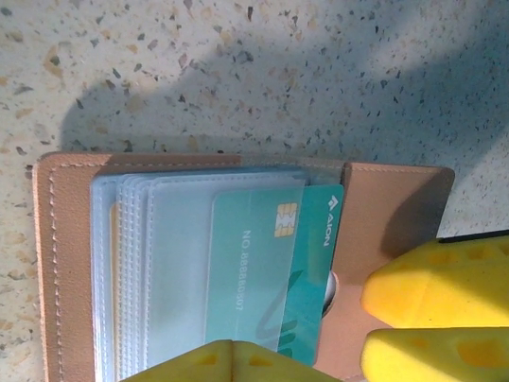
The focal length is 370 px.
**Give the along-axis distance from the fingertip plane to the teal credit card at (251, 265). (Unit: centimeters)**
3.0

